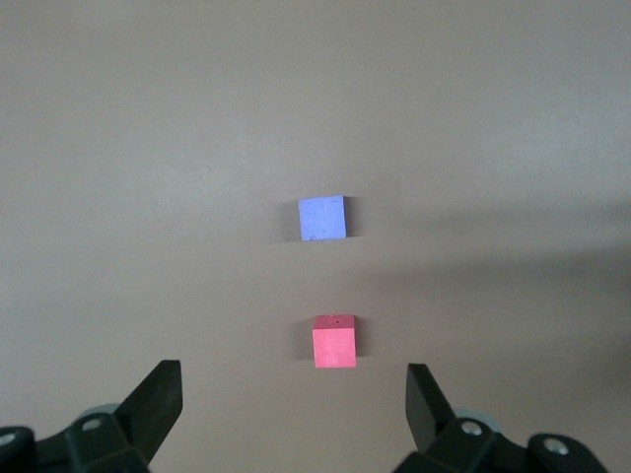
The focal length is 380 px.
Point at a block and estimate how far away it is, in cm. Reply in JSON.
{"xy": [333, 330], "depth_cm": 55.1}
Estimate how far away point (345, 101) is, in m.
0.564
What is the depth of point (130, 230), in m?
0.614
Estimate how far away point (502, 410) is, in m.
0.606
